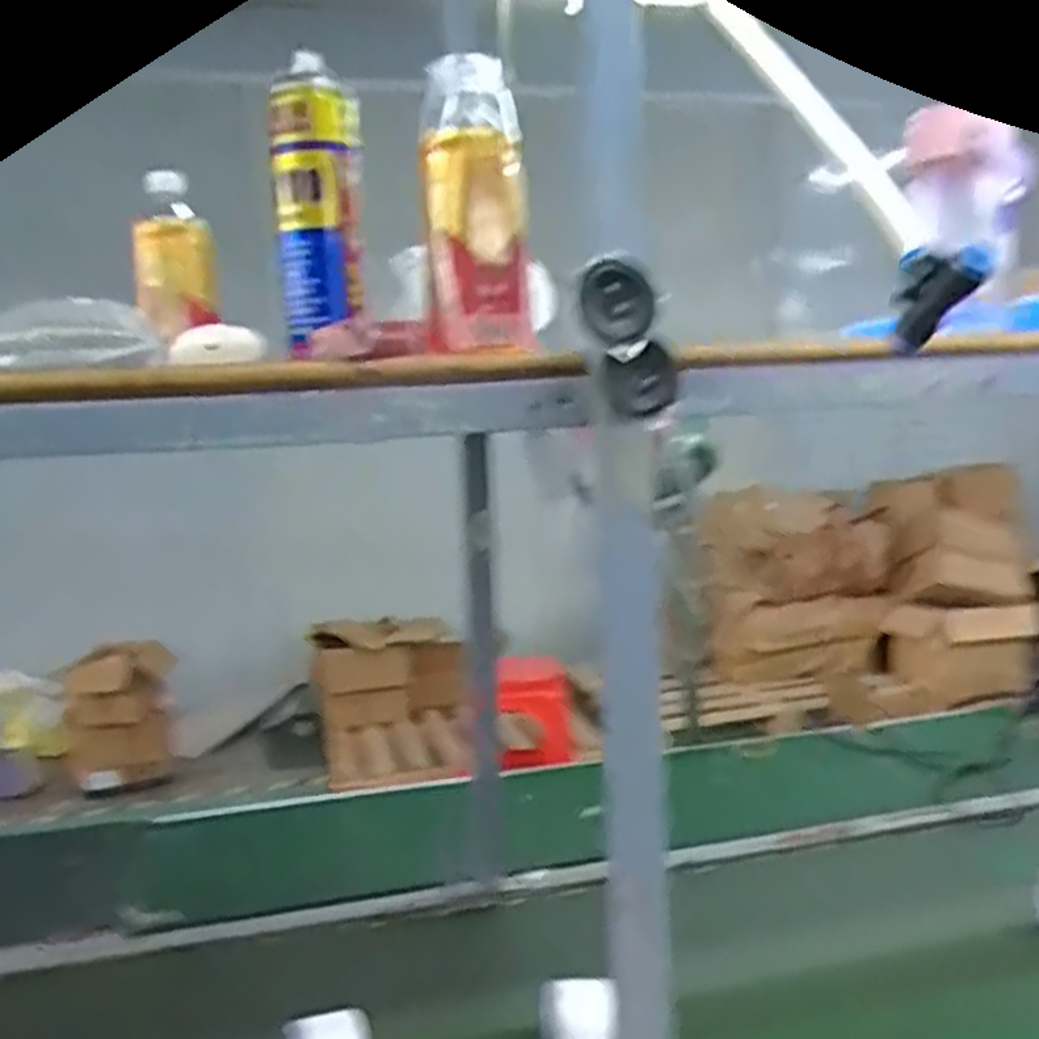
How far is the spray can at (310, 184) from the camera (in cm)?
71.7
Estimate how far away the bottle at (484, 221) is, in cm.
65.0
